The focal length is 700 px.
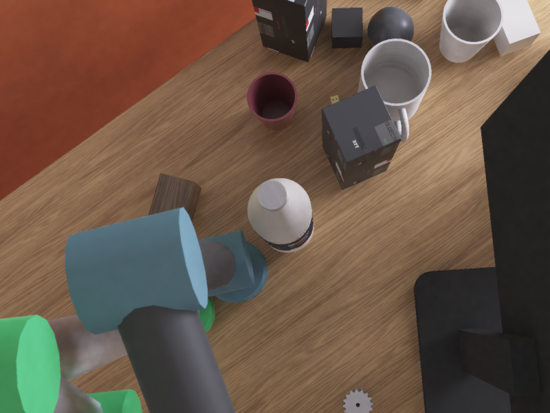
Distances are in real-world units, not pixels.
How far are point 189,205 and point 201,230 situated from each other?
0.06 metres

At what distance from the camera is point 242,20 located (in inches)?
56.76

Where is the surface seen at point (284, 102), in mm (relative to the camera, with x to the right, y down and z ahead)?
(15, -154, 1028)

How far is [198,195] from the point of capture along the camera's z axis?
39.96 inches

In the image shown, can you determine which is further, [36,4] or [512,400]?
[36,4]

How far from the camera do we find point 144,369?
1.421ft

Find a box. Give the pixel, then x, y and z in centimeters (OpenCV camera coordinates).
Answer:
(359, 137), at (9.8, -8.1, 81.5)

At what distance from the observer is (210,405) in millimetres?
434

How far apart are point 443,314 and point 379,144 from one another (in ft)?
0.96

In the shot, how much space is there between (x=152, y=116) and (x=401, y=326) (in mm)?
476

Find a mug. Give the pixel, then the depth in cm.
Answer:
[397,78], 102.3 cm

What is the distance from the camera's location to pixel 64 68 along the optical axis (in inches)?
45.71

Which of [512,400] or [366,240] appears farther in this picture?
[366,240]

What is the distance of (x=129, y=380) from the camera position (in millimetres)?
996

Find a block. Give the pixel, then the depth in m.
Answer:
(175, 195), 0.968 m

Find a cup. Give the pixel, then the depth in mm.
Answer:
[469,27], 1018 mm

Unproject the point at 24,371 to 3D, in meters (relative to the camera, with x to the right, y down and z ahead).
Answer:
(-0.134, 0.088, 0.374)

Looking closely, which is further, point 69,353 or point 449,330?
point 449,330

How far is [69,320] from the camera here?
510mm

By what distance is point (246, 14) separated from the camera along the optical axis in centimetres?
142.5

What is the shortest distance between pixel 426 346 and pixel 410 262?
0.387 feet
